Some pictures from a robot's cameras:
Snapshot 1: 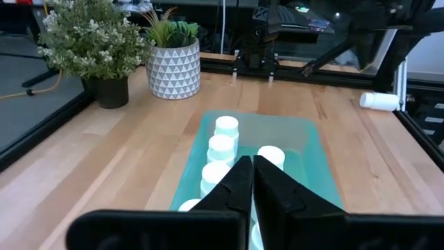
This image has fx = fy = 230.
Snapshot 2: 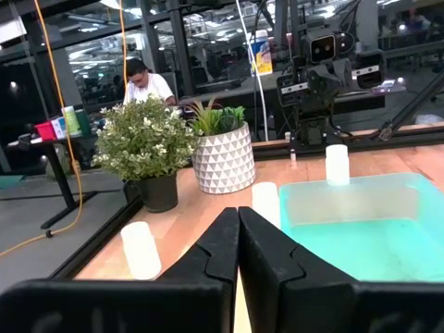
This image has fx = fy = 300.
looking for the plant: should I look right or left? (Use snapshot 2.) left
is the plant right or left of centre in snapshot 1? left
